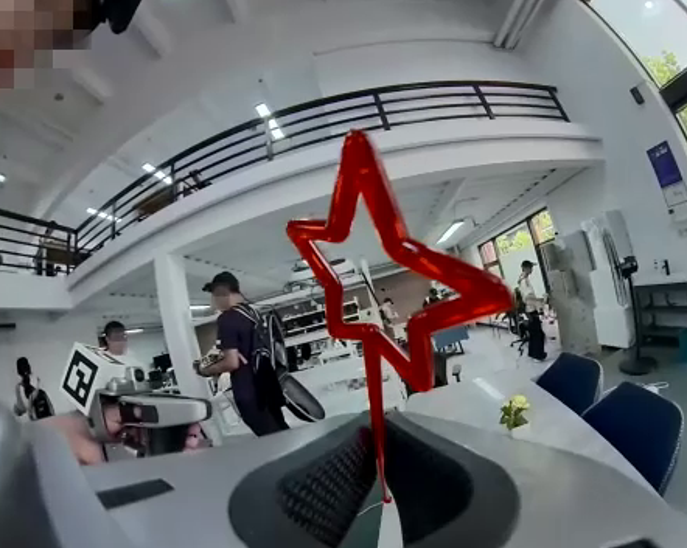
Camera distance of the red star stick located at column 380, row 267? Tell me briefly.

Roughly 6.07 metres from the viewpoint.

Based on this photo, what's the distance between the spot at column 316, row 129 and the spot at column 339, row 115? Answer in a sentence.

The distance is about 0.35 metres.

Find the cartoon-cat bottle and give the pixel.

I don't see any cartoon-cat bottle in this image.

What's the camera's distance to the spot at column 308, row 376? Tell me briefly.

Maybe 2.50 metres.

